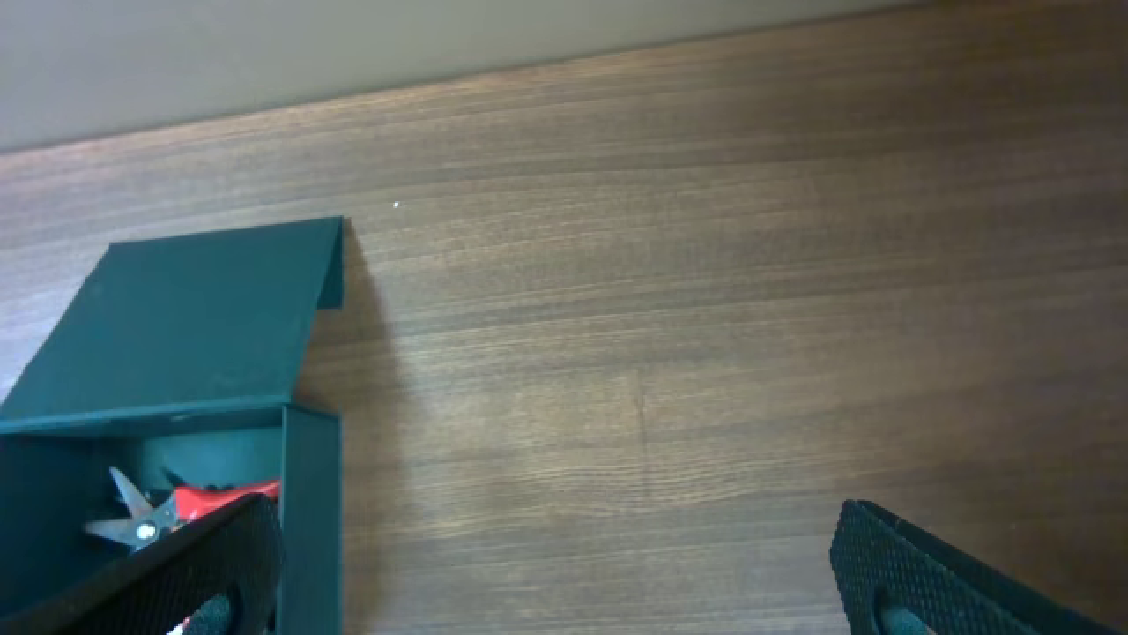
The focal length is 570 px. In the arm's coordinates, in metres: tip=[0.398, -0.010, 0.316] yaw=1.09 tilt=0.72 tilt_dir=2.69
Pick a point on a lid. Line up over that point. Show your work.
Lid: at (178, 337)
Spot straight below the gripper: (571, 496)
Gap right in the picture ≈ -0.276 m
Gap up in the picture ≈ 0.104 m
Picture right, in the arm's axes = (cos(yaw), sin(yaw)) = (cos(1.09), sin(1.09)) = (0.462, 0.887)
Picture up, in the arm's axes = (-sin(yaw), cos(yaw)) = (-0.887, 0.462)
Move = gap right · picture right + gap up · picture up = -0.276 · (0.462, 0.887) + 0.104 · (-0.887, 0.462) = (-0.220, -0.197) m
Target = tip + move = (0.398, -0.010) + (-0.220, -0.197) = (0.178, -0.207) m
Distance to move = √((-0.220)² + (-0.197)²) = 0.295 m
Lined up already (within 0.02 m)? 0.295 ≥ 0.02, so no
